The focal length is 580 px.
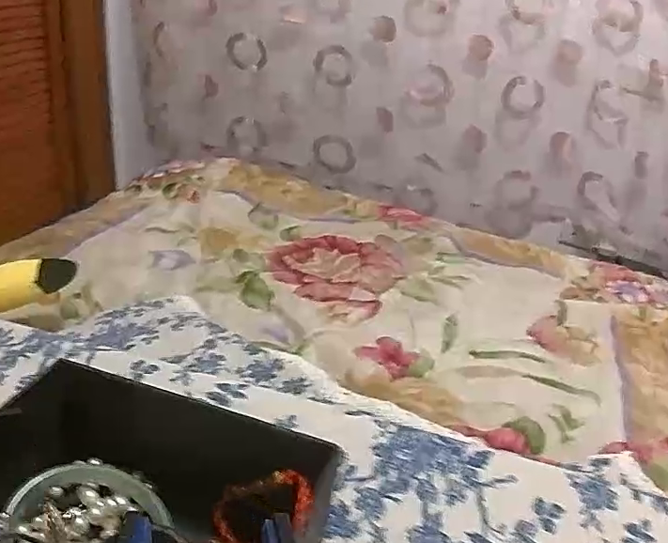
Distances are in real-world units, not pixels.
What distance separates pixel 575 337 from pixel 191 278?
2.261 feet

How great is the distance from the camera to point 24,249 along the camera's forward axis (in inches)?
37.94

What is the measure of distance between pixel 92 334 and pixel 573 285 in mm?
944

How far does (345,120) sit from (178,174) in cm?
84.8

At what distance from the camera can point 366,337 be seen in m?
0.89

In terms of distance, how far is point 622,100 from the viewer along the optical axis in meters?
1.72

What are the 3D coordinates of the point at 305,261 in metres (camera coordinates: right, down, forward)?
(-0.054, -0.019, 1.117)

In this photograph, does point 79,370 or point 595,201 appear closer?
point 79,370

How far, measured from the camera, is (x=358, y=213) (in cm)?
134.5

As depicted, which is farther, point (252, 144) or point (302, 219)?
point (252, 144)

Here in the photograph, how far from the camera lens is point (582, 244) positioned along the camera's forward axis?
1948mm

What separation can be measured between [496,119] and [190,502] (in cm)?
187.5

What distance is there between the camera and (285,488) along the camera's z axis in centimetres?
20.1

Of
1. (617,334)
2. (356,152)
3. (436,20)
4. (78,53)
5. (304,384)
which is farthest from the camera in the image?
(356,152)

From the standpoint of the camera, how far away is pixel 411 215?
137.0 cm

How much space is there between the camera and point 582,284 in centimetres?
116.7

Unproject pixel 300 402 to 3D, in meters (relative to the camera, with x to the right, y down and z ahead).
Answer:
(-0.017, 0.069, 0.301)

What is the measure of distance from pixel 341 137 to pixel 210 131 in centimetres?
50.4

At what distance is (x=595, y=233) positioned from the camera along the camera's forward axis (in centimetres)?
191.6

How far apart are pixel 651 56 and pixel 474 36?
0.61 m

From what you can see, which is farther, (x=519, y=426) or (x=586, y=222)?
(x=586, y=222)

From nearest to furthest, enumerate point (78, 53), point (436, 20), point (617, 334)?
point (617, 334) → point (78, 53) → point (436, 20)

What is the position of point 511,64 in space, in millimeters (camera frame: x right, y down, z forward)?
(610, -700, 1791)
